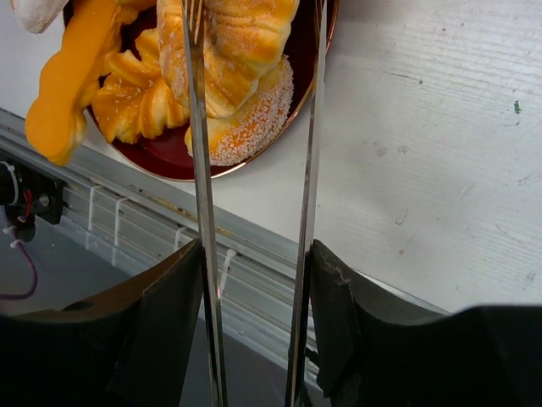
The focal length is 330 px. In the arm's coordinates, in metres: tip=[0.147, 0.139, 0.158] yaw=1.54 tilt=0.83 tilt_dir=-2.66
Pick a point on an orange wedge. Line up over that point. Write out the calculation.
Orange wedge: pixel (69, 86)
Spot straight below the gripper: (346, 200)
Offset right in the image ≈ -0.268 m
Offset up in the image ≈ 0.102 m
Image right, in the arm's axes = (cos(yaw), sin(yaw)) = (cos(1.54), sin(1.54)) = (0.031, 1.000)
Image up, in the arm's axes = (-sin(yaw), cos(yaw)) = (-1.000, 0.031)
Move = offset right × image right + offset up × image up = -0.268 × (0.031, 1.000) + 0.102 × (-1.000, 0.031) = (-0.110, -0.265) m
Goal = tip + move = (0.147, 0.139) + (-0.110, -0.265) = (0.037, -0.126) m
Distance to move = √((-0.110)² + (-0.265)²) = 0.287 m
Lined up to begin with (within 0.02 m)? 0.287 ≥ 0.02, so no
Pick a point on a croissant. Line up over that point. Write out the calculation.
Croissant: pixel (245, 42)
Spot straight below the gripper: (346, 200)
Offset right in the image ≈ -0.026 m
Offset up in the image ≈ 0.097 m
Image right, in the arm's axes = (cos(yaw), sin(yaw)) = (cos(1.54), sin(1.54)) = (0.031, 1.000)
Image up, in the arm's axes = (-sin(yaw), cos(yaw)) = (-1.000, 0.031)
Move = offset right × image right + offset up × image up = -0.026 × (0.031, 1.000) + 0.097 × (-1.000, 0.031) = (-0.098, -0.023) m
Goal = tip + move = (0.147, 0.139) + (-0.098, -0.023) = (0.049, 0.116) m
Distance to move = √((-0.098)² + (-0.023)²) = 0.101 m
Lined up to begin with (within 0.02 m)? 0.101 ≥ 0.02, so no
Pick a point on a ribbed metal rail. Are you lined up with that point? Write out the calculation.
Ribbed metal rail: pixel (127, 213)
Spot straight below the gripper: (346, 200)
Offset right in the image ≈ -0.276 m
Offset up in the image ≈ -0.040 m
Image right, in the arm's axes = (cos(yaw), sin(yaw)) = (cos(1.54), sin(1.54)) = (0.031, 1.000)
Image up, in the arm's axes = (-sin(yaw), cos(yaw)) = (-1.000, 0.031)
Move = offset right × image right + offset up × image up = -0.276 × (0.031, 1.000) + (-0.040) × (-1.000, 0.031) = (0.031, -0.277) m
Goal = tip + move = (0.147, 0.139) + (0.031, -0.277) = (0.178, -0.138) m
Distance to move = √(0.031² + (-0.277)²) = 0.279 m
Lined up (within 0.02 m)? 0.279 ≥ 0.02, so no
